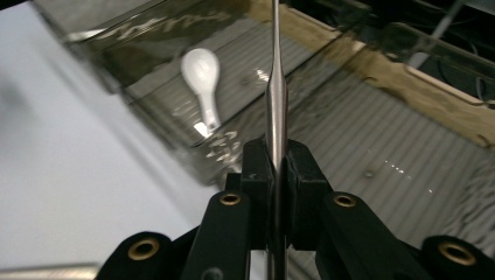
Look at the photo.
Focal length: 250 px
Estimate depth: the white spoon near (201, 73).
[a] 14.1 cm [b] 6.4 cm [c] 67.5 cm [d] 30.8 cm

[d]

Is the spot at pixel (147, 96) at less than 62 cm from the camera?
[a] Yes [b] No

[a]

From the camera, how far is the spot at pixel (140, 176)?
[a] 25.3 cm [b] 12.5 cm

[a]

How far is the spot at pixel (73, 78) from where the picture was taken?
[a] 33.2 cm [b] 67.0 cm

[a]

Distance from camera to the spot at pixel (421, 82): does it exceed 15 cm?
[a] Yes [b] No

[a]

